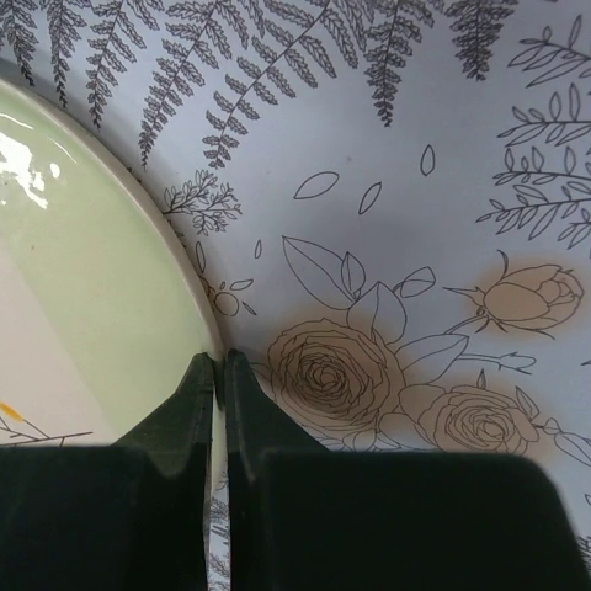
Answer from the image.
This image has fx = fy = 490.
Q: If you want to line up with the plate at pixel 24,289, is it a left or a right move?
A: left
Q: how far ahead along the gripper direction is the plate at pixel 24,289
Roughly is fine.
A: 0.03 metres
